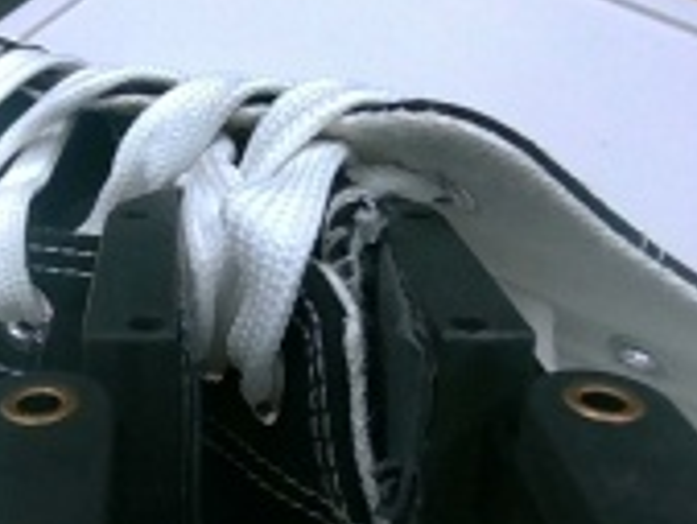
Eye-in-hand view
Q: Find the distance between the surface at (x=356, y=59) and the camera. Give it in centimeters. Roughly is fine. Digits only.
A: 22
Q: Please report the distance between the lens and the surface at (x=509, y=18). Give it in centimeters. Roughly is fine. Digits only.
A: 23
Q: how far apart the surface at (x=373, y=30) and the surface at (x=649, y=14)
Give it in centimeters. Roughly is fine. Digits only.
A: 6
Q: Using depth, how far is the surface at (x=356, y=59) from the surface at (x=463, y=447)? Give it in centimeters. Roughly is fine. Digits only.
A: 15
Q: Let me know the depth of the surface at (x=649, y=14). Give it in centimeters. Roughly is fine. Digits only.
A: 23
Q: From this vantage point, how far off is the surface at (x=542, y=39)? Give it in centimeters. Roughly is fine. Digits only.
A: 22
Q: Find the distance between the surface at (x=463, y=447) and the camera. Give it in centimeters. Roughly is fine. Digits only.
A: 8
